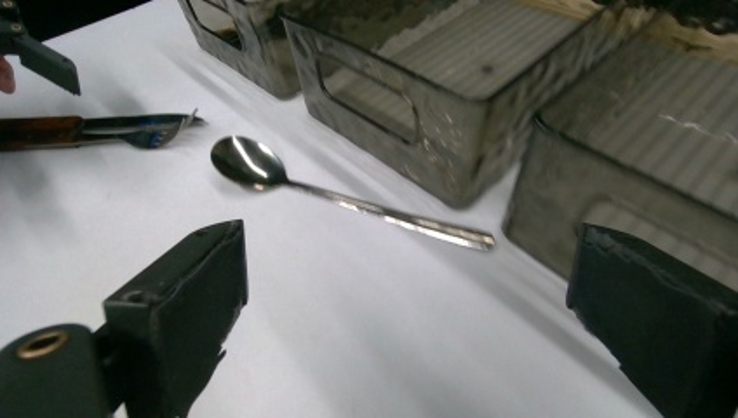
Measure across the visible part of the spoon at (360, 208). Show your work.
Actual span: about 15.8 cm
Edges: (213, 149), (446, 242)
Span in the image = sqrt((446 - 213)^2 + (242 - 149)^2) = 251 px
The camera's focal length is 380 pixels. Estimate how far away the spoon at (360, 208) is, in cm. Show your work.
Distance = focal length * actual span / span in the image = 380 * 15.8 / 251 = 23.9 cm
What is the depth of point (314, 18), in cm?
26.9
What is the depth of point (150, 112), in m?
0.317
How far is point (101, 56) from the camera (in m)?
0.387
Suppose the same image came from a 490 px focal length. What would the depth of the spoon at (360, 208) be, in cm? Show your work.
Distance = focal length * actual span / span in the image = 490 * 15.8 / 251 = 30.8 cm
